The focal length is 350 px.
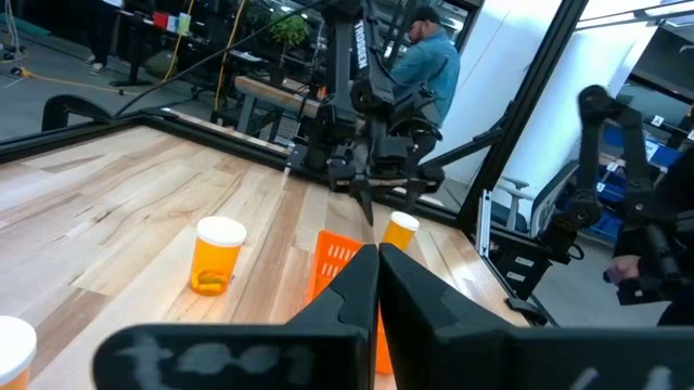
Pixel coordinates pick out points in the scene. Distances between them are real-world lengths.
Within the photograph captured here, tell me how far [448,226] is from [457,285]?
0.266m

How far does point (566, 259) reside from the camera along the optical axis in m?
0.842

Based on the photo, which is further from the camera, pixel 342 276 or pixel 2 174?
pixel 2 174

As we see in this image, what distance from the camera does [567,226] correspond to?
0.811 metres

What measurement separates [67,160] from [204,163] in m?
0.208

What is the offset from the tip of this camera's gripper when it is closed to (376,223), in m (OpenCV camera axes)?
(0.041, 0.027, 0.560)

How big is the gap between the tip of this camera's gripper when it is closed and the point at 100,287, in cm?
31.4

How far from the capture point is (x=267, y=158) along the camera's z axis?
0.765 metres

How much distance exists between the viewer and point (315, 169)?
758mm

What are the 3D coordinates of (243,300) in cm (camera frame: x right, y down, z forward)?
(-10.9, 10.3, 35.8)

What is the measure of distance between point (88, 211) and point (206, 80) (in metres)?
3.767

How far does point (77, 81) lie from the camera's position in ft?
11.147

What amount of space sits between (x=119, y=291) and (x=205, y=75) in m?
3.906

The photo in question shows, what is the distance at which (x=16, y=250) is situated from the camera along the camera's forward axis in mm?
317

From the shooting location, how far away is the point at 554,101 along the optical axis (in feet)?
11.214

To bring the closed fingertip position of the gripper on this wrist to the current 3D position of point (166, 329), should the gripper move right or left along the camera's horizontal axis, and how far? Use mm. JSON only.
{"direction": "left", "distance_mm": 29}

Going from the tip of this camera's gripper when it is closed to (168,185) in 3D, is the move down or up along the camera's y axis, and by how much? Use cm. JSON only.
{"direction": "up", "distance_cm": 4.0}

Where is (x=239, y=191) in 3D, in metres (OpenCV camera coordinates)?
(-0.187, -0.014, 0.594)

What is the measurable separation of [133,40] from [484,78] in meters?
4.015

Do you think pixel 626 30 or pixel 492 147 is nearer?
pixel 492 147

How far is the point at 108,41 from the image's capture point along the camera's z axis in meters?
4.103

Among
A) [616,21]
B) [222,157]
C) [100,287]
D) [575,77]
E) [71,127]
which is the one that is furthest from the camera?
[575,77]

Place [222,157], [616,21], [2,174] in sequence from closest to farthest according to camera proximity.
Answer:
[2,174]
[222,157]
[616,21]

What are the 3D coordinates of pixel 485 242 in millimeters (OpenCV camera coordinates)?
(282, 89, 731)

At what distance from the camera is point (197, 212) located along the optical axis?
0.484 meters

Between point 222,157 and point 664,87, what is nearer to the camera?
point 222,157

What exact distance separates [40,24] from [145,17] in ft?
4.729
